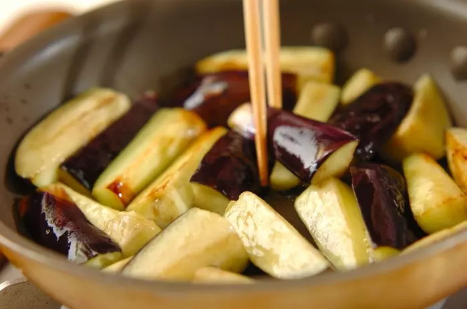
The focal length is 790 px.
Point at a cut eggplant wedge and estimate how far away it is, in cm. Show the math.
Location: (288, 63)
Opposite edges: (197, 62), (335, 65)
Apparent size = √((335 - 197)² + (65 - 62)²) = 138 px
Physical size ≈ 7.9 cm
Depth = focal length · physical size / apparent size = 790 · 7.9 / 138 = 45.2 cm
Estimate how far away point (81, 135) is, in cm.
41.5
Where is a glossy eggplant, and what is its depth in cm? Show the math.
Location: (300, 143)
Opposite edges: (231, 115), (350, 161)
Apparent size = √((350 - 231)² + (161 - 115)²) = 128 px
Physical size ≈ 6.0 cm
Depth = focal length · physical size / apparent size = 790 · 6.0 / 128 = 37.0 cm
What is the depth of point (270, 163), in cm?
40.4
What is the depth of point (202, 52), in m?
0.475
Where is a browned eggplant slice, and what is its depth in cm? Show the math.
Location: (65, 229)
Opposite edges: (21, 201), (116, 261)
Apparent size = √((116 - 21)² + (261 - 201)²) = 112 px
Physical size ≈ 5.1 cm
Depth = focal length · physical size / apparent size = 790 · 5.1 / 112 = 36.0 cm
